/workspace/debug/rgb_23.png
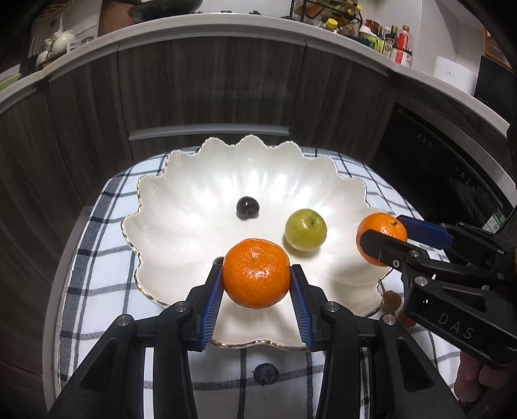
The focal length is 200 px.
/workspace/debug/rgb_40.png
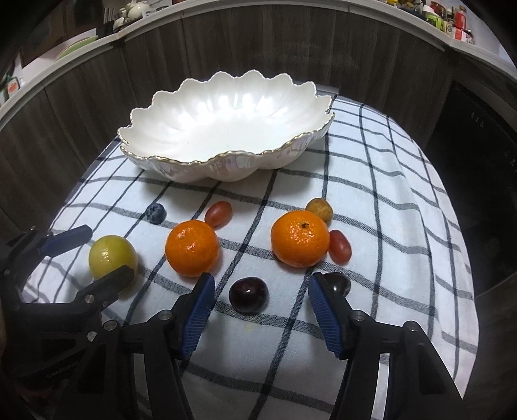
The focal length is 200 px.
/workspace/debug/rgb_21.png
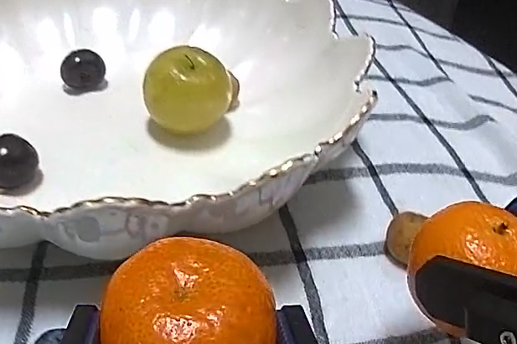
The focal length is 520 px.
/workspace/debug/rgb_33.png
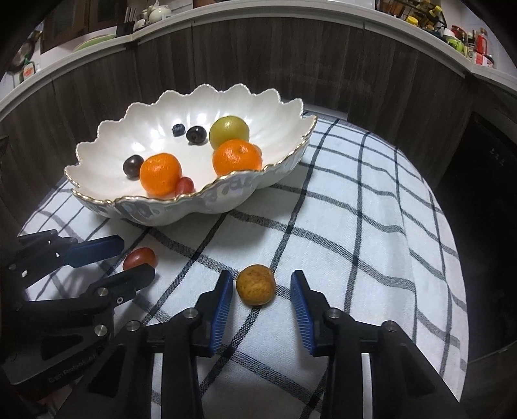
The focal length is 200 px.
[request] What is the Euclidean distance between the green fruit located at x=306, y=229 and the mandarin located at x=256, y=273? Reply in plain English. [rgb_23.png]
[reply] Taking depth into account, the green fruit located at x=306, y=229 and the mandarin located at x=256, y=273 are 11.4cm apart.
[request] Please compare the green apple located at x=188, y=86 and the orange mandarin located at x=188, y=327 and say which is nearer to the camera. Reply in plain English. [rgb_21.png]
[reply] The nearer to the camera, of the green apple located at x=188, y=86 and the orange mandarin located at x=188, y=327, is the orange mandarin.
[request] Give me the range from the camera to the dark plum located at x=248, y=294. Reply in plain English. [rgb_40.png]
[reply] Judging by eye, the dark plum located at x=248, y=294 is 12.8cm from the camera.
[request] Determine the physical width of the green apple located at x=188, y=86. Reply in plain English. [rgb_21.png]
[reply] Width-wise, the green apple located at x=188, y=86 comes in at 4.8cm.
